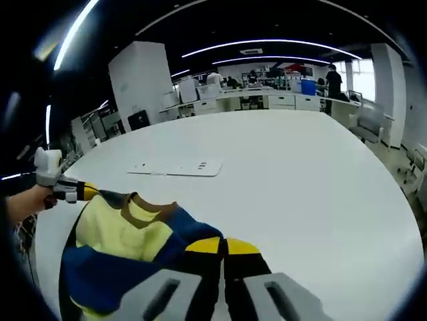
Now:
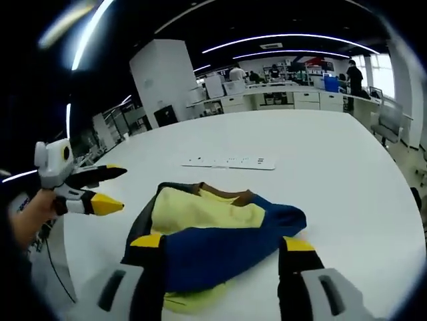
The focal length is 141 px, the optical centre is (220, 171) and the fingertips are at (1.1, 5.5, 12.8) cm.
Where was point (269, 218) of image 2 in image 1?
[177, 241]
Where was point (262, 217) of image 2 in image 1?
[164, 240]
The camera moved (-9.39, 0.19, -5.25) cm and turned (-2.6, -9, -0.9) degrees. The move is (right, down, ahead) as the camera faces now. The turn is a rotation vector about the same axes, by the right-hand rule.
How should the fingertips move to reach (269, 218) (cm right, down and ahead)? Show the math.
Same point in image 1: (177, 241)
Lens distortion: too large to triangulate
Estimated depth ≈ 18.0 cm
Right of the camera ≈ 6.8 cm
Down from the camera ≈ 6.4 cm
Offset = (right, down, depth) - fingertips = (6.8, 6.4, 18.0) - (1.1, 5.5, 12.8) = (5.7, 0.9, 5.2) cm
If I closed now, would that point be between the fingertips? no
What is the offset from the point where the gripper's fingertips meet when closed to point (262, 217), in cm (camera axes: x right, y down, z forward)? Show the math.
Same point in image 1: (164, 240)
Lens distortion: too large to triangulate
Estimated depth ≈ 17.7 cm
Right of the camera ≈ 5.7 cm
Down from the camera ≈ 6.0 cm
Offset = (right, down, depth) - fingertips = (5.7, 6.0, 17.7) - (1.1, 5.5, 12.8) = (4.6, 0.5, 4.9) cm
If I closed now, would that point be between the fingertips? no
